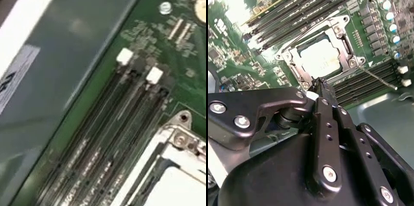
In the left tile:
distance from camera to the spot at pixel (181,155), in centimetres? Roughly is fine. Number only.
23
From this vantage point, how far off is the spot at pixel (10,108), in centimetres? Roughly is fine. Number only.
15
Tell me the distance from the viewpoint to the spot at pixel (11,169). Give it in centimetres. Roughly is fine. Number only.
22
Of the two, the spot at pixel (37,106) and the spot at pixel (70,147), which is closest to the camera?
spot at pixel (37,106)
